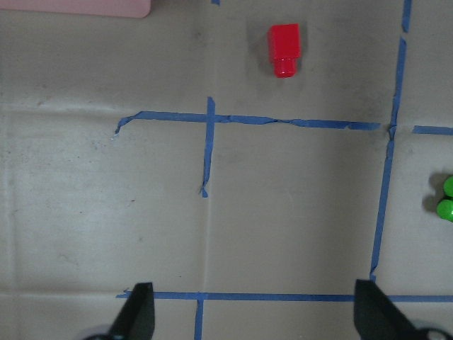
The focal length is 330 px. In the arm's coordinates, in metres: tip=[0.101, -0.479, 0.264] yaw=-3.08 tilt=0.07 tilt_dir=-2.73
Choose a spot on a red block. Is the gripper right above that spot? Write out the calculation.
Red block: at (284, 39)
Going straight down, the gripper lands at: (224, 195)
Offset right in the image ≈ 0.069 m
Offset up in the image ≈ 0.186 m
Image right, in the arm's axes = (cos(yaw), sin(yaw)) = (cos(-3.08), sin(-3.08)) = (-0.998, -0.062)
Image up, in the arm's axes = (-sin(yaw), cos(yaw)) = (0.062, -0.998)
Move = offset right × image right + offset up × image up = 0.069 × (-0.998, -0.062) + 0.186 × (0.062, -0.998) = (-0.057, -0.190) m
New position = tip + move = (0.101, -0.479) + (-0.057, -0.190) = (0.044, -0.669) m
Length of the move = √((-0.057)² + (-0.190)²) = 0.198 m
Lined up (within 0.02 m)? 0.198 ≥ 0.02, so no
